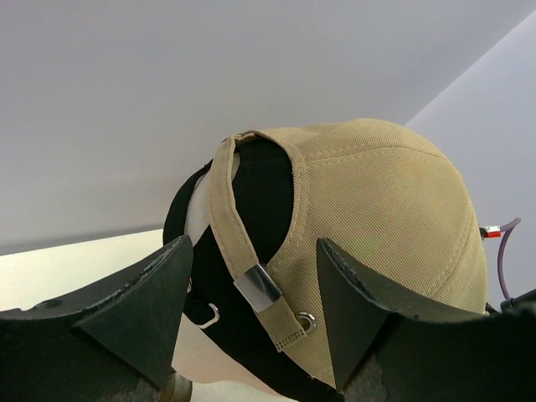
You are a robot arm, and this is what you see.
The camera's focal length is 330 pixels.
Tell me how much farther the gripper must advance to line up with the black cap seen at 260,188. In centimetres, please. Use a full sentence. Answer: In the gripper's forward direction, the gap from the tips to the black cap seen at 260,188 measures 2.9cm.
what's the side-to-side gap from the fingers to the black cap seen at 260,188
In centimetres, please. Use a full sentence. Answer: Centering the tool tip on the black cap seen at 260,188 calls for a sideways translation of 0.2cm right.
